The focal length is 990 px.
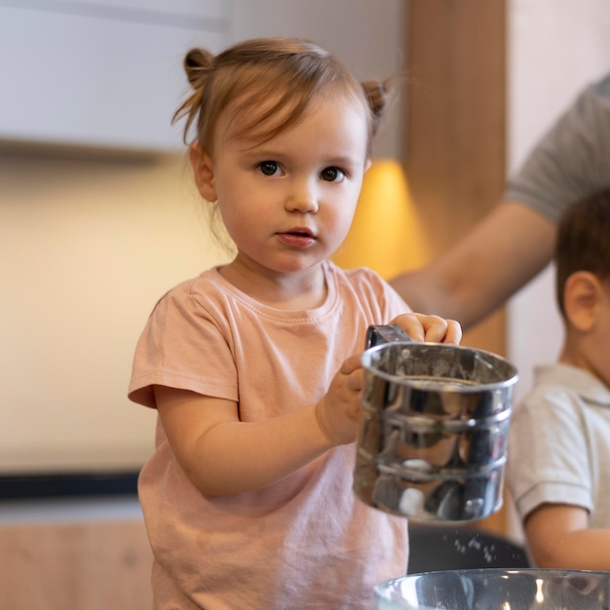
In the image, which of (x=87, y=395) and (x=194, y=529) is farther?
(x=87, y=395)

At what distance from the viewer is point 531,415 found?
1.01 meters

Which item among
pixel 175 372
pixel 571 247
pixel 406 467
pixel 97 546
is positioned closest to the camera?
pixel 406 467

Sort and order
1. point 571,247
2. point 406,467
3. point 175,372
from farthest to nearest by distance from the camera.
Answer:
point 571,247 > point 175,372 > point 406,467

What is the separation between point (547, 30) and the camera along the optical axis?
1.92 meters

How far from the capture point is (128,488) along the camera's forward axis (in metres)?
1.98

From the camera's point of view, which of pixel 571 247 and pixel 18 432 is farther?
pixel 18 432

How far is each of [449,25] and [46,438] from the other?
1262 mm

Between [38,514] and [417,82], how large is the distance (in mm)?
1179

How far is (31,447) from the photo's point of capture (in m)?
2.22

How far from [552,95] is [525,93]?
0.20ft

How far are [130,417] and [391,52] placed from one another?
1017 mm

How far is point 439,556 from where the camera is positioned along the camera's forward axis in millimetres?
1081

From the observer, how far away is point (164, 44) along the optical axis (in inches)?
76.9

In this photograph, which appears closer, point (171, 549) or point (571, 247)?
point (171, 549)

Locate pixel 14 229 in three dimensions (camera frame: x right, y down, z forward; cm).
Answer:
(-66, -17, 223)

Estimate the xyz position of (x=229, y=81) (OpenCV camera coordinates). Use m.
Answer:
(-0.05, -0.16, 0.72)

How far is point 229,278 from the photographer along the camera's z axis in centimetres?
76

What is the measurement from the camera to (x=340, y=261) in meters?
2.25

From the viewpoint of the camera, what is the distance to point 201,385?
68cm

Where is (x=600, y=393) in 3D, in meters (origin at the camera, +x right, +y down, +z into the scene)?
(0.31, 0.09, 1.04)

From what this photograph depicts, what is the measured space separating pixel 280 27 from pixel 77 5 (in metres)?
0.41

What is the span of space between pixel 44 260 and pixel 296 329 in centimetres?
163
